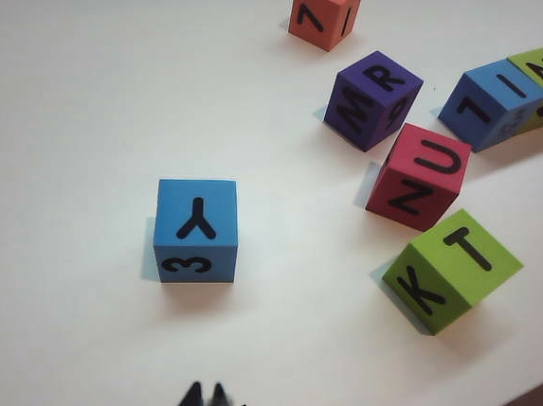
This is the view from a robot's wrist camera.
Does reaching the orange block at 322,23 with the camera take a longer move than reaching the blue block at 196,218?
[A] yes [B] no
[A] yes

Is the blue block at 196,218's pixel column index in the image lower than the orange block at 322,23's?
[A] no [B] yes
[B] yes

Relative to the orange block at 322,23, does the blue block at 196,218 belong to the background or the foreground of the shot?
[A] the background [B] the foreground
[B] the foreground

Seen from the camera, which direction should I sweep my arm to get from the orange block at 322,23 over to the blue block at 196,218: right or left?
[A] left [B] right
[A] left

